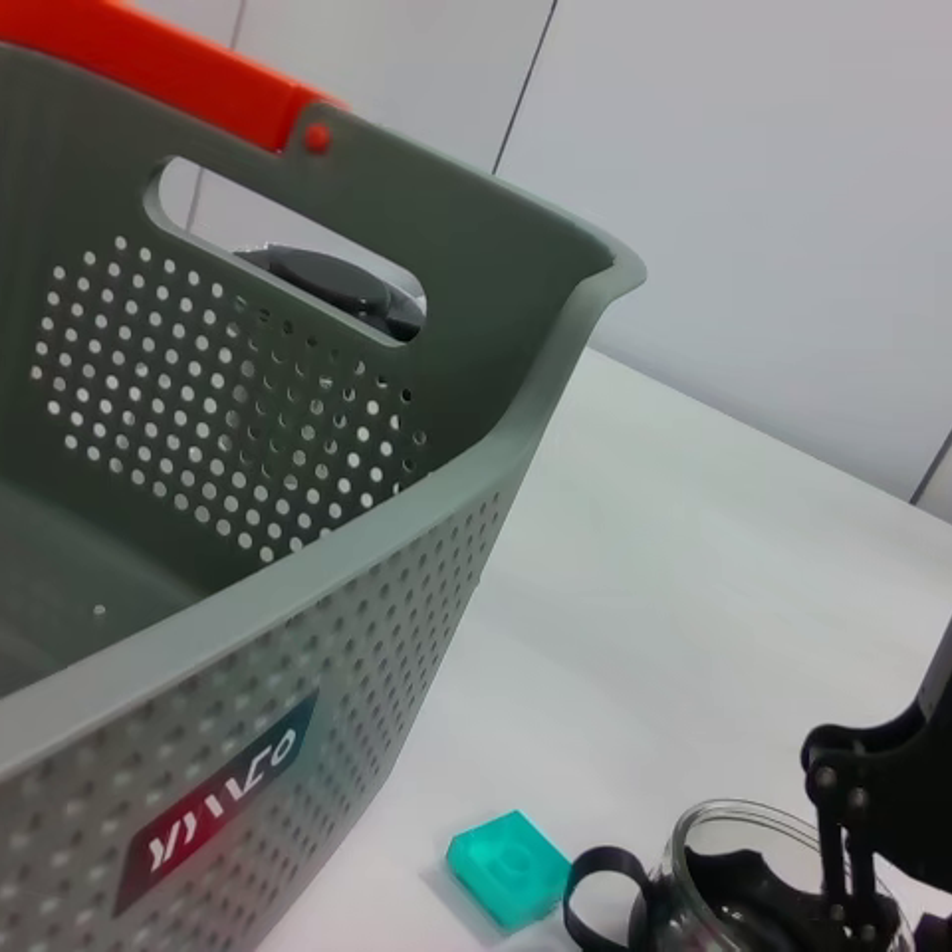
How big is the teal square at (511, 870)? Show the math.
Real size ~ 3.4 cm
Endpoints: (472, 829), (549, 909)
Apparent size = sqrt((549 - 472)**2 + (909 - 829)**2) = 111 px
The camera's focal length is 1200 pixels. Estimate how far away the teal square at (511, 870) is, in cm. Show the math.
Distance = focal length * real size / apparent size = 1200 * 3.4 / 111 = 36.8 cm
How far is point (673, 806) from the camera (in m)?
0.456
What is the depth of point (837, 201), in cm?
83.2
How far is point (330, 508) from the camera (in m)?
0.424
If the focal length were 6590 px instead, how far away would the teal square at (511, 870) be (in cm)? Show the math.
Distance = focal length * real size / apparent size = 6590 * 3.4 / 111 = 201.9 cm
